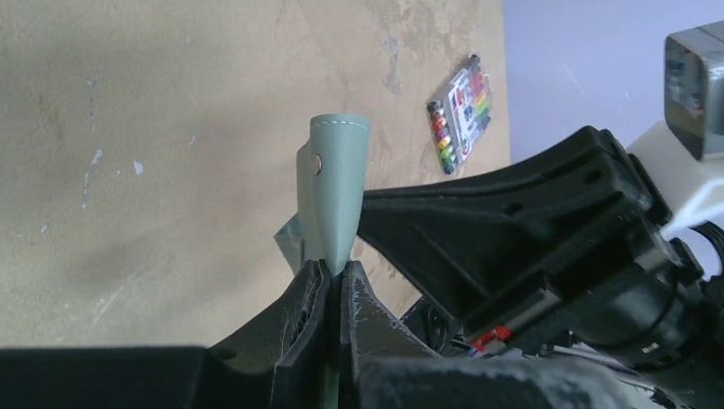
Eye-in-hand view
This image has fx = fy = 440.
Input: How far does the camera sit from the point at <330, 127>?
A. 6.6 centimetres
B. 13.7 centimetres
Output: B
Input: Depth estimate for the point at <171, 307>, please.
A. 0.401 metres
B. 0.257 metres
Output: B
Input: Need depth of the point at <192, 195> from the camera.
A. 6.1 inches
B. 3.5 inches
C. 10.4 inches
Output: C
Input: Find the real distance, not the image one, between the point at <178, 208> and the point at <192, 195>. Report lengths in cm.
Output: 1.2 centimetres
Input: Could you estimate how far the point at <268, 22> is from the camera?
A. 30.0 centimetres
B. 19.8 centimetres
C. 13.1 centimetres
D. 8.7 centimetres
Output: A
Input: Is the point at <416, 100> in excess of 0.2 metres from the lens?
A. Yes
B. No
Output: A
